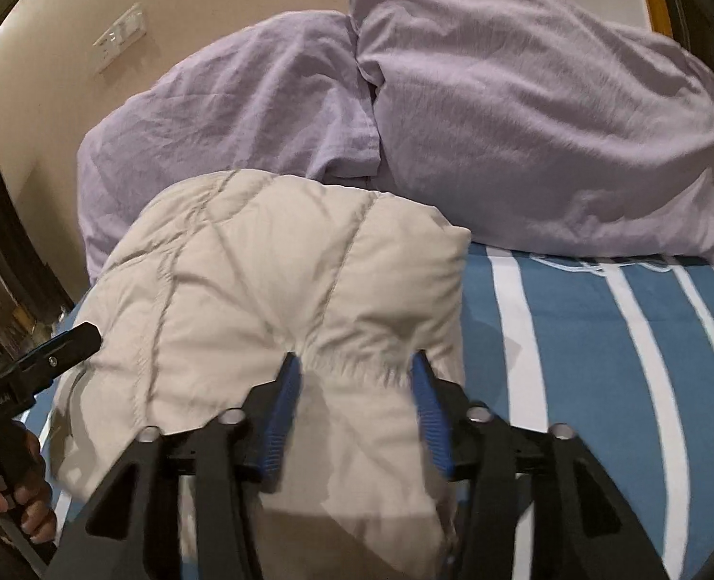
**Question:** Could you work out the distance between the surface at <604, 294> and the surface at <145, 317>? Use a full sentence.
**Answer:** Measured in 3D, the distance from the surface at <604, 294> to the surface at <145, 317> is 35.3 centimeters.

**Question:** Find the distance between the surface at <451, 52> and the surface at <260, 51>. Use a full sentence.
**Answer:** Measured point to point, the surface at <451, 52> and the surface at <260, 51> are 20.9 centimeters apart.

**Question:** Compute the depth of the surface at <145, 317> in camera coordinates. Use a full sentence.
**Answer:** From the lens, the surface at <145, 317> is about 11.6 centimeters away.

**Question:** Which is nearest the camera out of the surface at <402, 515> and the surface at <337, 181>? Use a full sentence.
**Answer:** Of the two, the surface at <402, 515> and the surface at <337, 181>, the one nearest the camera is the surface at <402, 515>.

